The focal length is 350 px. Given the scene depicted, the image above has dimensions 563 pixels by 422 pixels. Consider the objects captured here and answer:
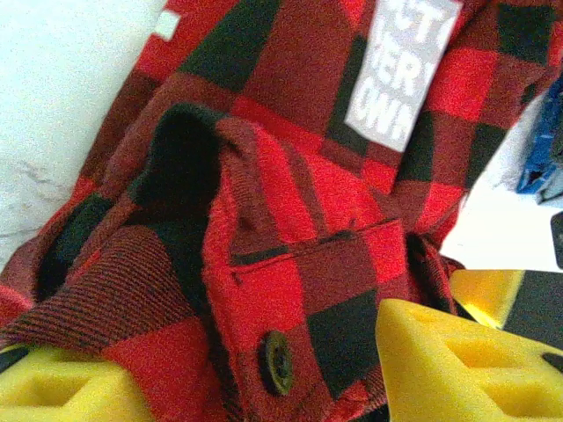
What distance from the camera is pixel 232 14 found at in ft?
0.356

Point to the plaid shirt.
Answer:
(290, 177)

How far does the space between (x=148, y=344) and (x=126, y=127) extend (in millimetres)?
74

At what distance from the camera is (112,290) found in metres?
0.062

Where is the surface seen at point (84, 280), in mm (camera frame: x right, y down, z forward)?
(-35, 13, 61)

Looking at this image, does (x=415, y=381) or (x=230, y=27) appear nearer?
(x=415, y=381)

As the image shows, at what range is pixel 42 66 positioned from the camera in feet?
0.319

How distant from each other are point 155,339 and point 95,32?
0.302ft

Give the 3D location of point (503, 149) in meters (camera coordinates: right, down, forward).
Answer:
(0.208, -0.056, 0.318)

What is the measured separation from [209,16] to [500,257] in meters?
0.464

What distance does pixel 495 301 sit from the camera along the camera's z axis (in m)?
0.189

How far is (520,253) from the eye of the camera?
0.488 metres

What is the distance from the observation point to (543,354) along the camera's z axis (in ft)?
0.208

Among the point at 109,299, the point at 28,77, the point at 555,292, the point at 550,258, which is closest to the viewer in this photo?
the point at 109,299

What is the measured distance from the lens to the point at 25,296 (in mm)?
87

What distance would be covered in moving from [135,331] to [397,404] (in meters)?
0.065

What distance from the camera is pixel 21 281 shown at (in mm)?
91
